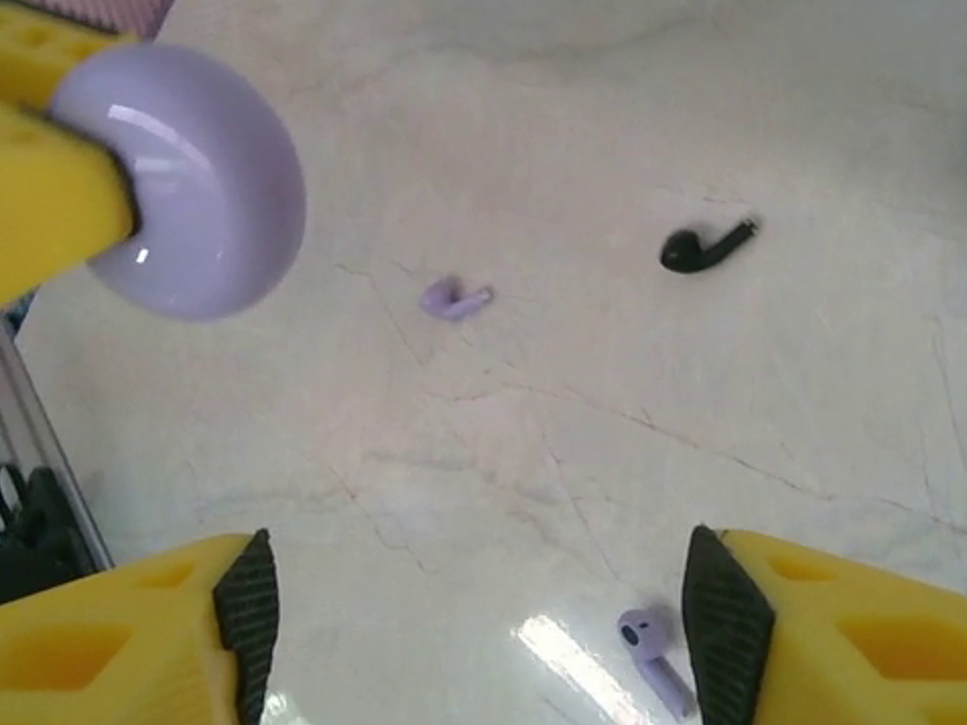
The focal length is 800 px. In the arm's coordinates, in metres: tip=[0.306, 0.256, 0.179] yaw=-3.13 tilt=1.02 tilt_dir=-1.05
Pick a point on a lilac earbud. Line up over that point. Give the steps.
Lilac earbud: pixel (645, 634)
Where the gripper would land: (863, 578)
Offset right in the image ≈ -0.061 m
Offset up in the image ≈ -0.014 m
Image right, in the arm's axes = (cos(yaw), sin(yaw)) = (cos(-3.13), sin(-3.13)) = (-1.000, -0.012)
Image up, in the arm's axes = (-sin(yaw), cos(yaw)) = (0.012, -1.000)
Move = offset right × image right + offset up × image up = -0.061 × (-1.000, -0.012) + (-0.014) × (0.012, -1.000) = (0.061, 0.015) m
Target = tip + move = (0.306, 0.256) + (0.061, 0.015) = (0.367, 0.271) m
Distance to move = √(0.061² + 0.015²) = 0.063 m
Already lined up (within 0.02 m)? 0.063 ≥ 0.02, so no
